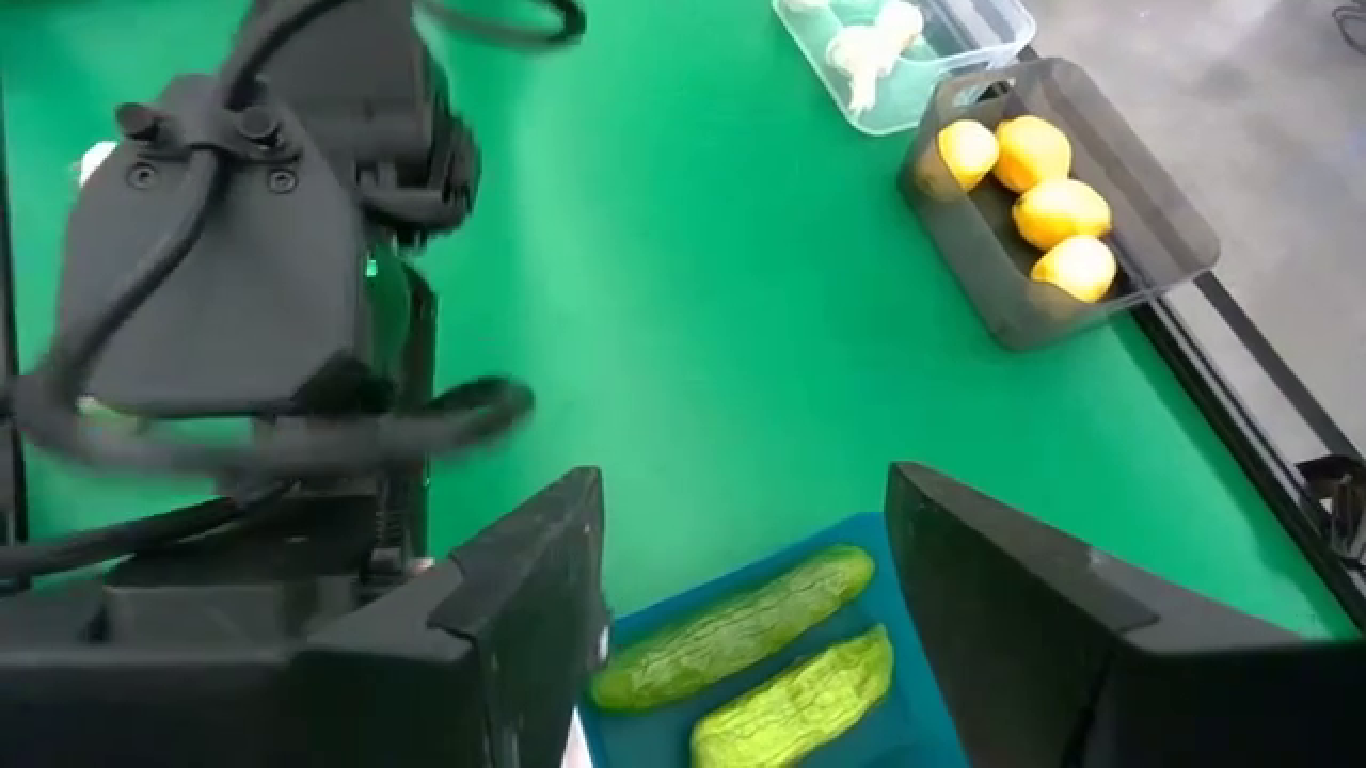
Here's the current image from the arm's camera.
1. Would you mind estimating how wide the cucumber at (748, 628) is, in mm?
The cucumber at (748, 628) has a width of 34 mm.
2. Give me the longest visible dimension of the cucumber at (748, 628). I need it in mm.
The maximum extent of the cucumber at (748, 628) is roughly 166 mm.
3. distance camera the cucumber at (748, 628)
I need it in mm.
In this image, the depth of the cucumber at (748, 628) is roughly 363 mm.
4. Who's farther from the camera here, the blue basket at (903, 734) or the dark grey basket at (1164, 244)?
Of the blue basket at (903, 734) and the dark grey basket at (1164, 244), the camera is farther from the dark grey basket.
